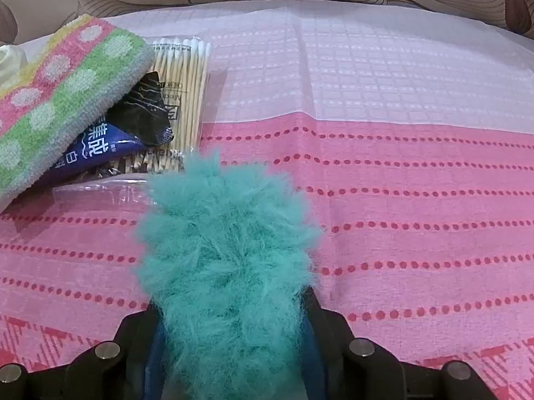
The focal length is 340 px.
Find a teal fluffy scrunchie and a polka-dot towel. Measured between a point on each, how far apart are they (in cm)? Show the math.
Teal fluffy scrunchie: at (227, 236), depth ≈ 10.2 cm
Polka-dot towel: at (90, 63), depth ≈ 15.8 cm
Difference across the image ≈ 11.1 cm
Depth difference = 15.8 - 10.2 = 5.6 cm
Straight-line distance = √(difference across the image² + depth difference²) = √(11.1² + 5.6²) = 12.4 cm
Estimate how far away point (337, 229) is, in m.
0.14
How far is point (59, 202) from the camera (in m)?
0.17
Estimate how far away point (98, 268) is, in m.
0.14
